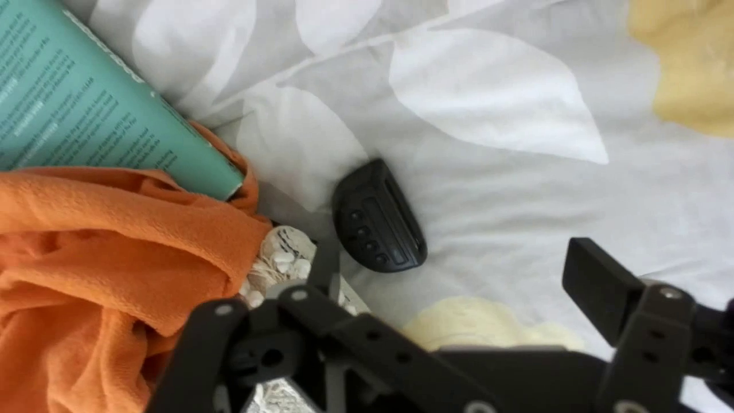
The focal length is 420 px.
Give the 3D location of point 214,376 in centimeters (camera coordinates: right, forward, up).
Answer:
(-3.1, 8.5, -3.4)

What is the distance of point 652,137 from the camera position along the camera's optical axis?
35.8cm

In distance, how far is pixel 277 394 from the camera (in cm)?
32.1

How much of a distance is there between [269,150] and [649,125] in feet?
1.05

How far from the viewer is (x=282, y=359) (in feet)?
0.38

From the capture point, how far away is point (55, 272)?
28.2cm

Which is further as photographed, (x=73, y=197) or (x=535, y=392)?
(x=73, y=197)

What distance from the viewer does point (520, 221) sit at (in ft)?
1.27

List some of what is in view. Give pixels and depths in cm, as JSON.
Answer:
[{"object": "black appliance", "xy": [379, 221], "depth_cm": 35.0}]

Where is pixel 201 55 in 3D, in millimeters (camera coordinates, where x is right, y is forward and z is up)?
(-129, 322, 117)

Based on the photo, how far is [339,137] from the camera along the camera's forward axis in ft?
1.15

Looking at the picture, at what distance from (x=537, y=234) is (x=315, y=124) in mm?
227

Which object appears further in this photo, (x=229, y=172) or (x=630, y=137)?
(x=630, y=137)

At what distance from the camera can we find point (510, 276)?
410 millimetres

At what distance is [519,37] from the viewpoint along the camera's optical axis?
32.4cm

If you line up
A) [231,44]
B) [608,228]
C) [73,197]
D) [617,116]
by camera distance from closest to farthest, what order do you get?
[73,197]
[231,44]
[617,116]
[608,228]

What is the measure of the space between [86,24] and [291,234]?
0.713 feet

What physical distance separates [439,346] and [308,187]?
0.711 ft
